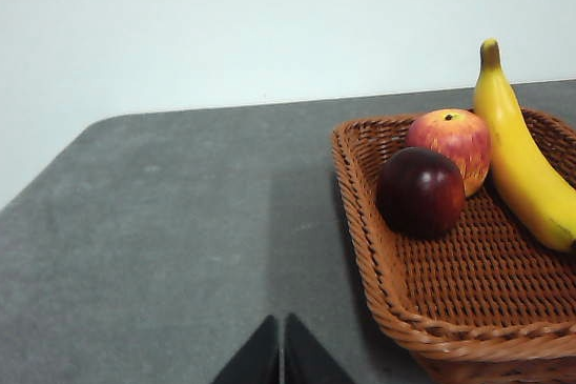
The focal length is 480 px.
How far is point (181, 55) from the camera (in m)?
0.673
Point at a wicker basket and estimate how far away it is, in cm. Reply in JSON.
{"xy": [379, 277], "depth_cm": 24.5}
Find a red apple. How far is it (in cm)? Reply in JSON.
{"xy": [450, 145], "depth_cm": 36.3}
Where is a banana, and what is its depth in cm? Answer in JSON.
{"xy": [528, 165], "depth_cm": 35.3}
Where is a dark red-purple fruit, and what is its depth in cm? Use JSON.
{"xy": [422, 193], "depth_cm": 32.8}
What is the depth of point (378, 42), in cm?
66.9
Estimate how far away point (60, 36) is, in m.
0.658
